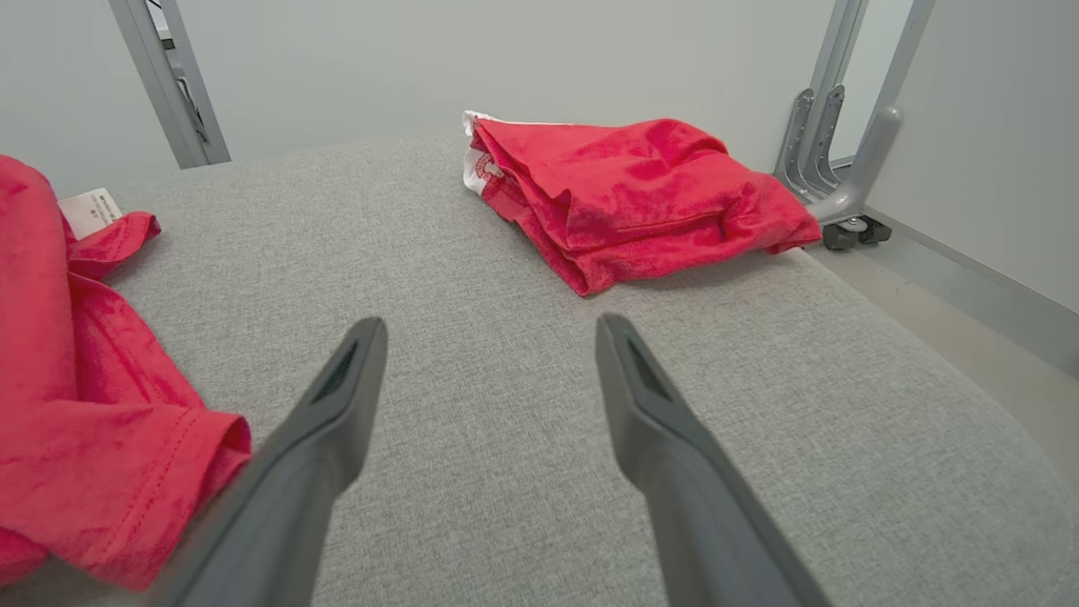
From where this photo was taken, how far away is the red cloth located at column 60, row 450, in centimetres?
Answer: 15.8 centimetres from the camera.
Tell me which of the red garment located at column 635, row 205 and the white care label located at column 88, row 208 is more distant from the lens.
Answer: I'd go with the white care label.
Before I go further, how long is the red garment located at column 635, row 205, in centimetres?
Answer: It's 18.6 centimetres long.
